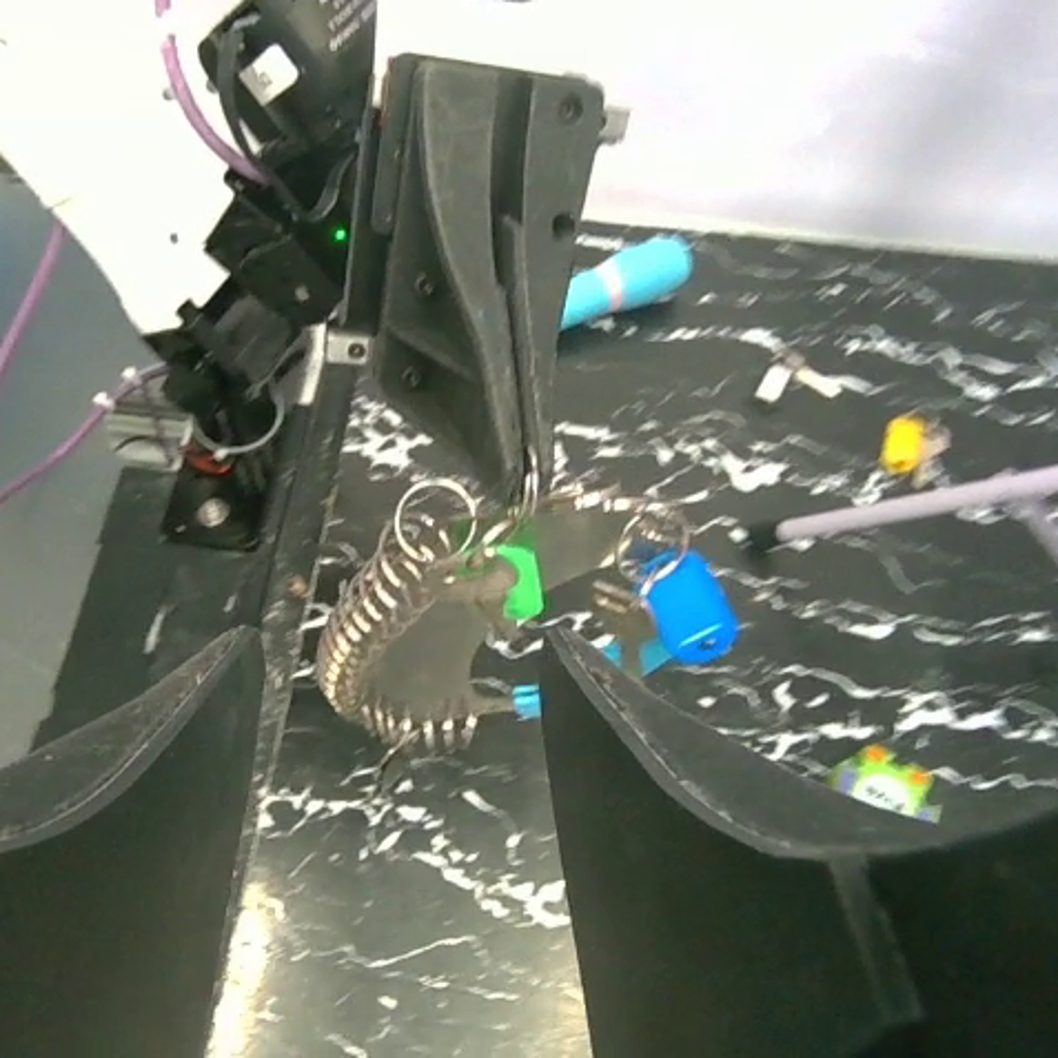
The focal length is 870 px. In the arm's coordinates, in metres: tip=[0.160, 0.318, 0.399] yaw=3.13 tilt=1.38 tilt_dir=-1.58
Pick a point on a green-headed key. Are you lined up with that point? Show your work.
Green-headed key: at (524, 588)
Where the gripper would land, going straight down: (435, 909)
Gap right in the picture ≈ 0.029 m
Gap up in the picture ≈ 0.048 m
Picture right, in the arm's axes = (cos(yaw), sin(yaw)) = (cos(3.13), sin(3.13)) = (-1.000, 0.012)
Picture up, in the arm's axes = (-sin(yaw), cos(yaw)) = (-0.012, -1.000)
Move = gap right · picture right + gap up · picture up = 0.029 · (-1.000, 0.012) + 0.048 · (-0.012, -1.000) = (-0.030, -0.048) m
Target = tip + move = (0.160, 0.318) + (-0.030, -0.048) = (0.130, 0.270) m
Length of the move = √((-0.030)² + (-0.048)²) = 0.057 m
Lined up (within 0.02 m)? 0.057 ≥ 0.02, so no
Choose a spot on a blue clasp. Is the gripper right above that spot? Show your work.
Blue clasp: at (684, 606)
Where the gripper would land, going straight down: (435, 909)
Gap right in the picture ≈ 0.076 m
Gap up in the picture ≈ 0.049 m
Picture right, in the arm's axes = (cos(yaw), sin(yaw)) = (cos(3.13), sin(3.13)) = (-1.000, 0.012)
Picture up, in the arm's axes = (-sin(yaw), cos(yaw)) = (-0.012, -1.000)
Move = gap right · picture right + gap up · picture up = 0.076 · (-1.000, 0.012) + 0.049 · (-0.012, -1.000) = (-0.077, -0.048) m
Target = tip + move = (0.160, 0.318) + (-0.077, -0.048) = (0.083, 0.270) m
Length of the move = √((-0.077)² + (-0.048)²) = 0.091 m
Lined up (within 0.02 m)? 0.091 ≥ 0.02, so no
